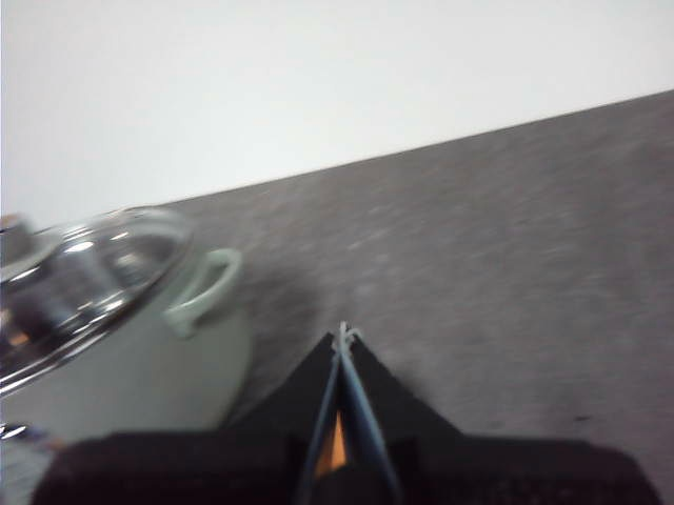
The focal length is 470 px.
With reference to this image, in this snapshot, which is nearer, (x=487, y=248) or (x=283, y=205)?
(x=487, y=248)

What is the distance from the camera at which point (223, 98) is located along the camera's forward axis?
29.26 inches

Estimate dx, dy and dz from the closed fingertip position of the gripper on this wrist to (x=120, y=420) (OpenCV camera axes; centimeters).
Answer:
(-13.9, 7.9, 16.2)

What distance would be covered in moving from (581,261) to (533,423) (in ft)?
0.576

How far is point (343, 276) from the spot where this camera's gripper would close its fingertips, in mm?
374

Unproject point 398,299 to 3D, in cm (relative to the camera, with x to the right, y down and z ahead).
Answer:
(5.0, 4.6, 44.7)

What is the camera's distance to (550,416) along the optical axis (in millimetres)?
303

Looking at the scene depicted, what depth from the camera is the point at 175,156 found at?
0.810 meters

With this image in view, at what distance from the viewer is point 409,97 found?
27.77 inches

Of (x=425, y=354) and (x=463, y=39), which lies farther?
(x=463, y=39)

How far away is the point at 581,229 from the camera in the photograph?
0.454 metres

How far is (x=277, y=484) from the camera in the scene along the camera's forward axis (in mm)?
53

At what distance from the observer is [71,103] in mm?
784

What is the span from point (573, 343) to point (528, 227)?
165mm

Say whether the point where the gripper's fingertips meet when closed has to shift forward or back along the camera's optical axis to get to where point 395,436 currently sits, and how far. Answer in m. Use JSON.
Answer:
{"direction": "back", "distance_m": 0.056}

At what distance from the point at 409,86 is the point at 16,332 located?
56.6 cm

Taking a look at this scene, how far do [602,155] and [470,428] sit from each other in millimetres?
404

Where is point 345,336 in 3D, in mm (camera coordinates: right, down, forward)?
(0, 23, 126)

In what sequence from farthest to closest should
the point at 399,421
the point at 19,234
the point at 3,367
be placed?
the point at 19,234, the point at 3,367, the point at 399,421

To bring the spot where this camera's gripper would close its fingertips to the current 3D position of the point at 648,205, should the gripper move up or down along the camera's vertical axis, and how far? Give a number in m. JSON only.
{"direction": "up", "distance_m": 0.069}

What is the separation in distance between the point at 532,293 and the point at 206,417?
0.906ft

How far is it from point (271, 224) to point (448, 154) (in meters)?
0.279

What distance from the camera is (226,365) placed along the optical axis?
1.172 feet

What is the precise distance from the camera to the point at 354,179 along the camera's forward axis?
72.7cm

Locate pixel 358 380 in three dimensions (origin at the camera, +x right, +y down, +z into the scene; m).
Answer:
(0.003, 0.027, 0.099)

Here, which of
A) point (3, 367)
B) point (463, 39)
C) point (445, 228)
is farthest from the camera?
point (463, 39)
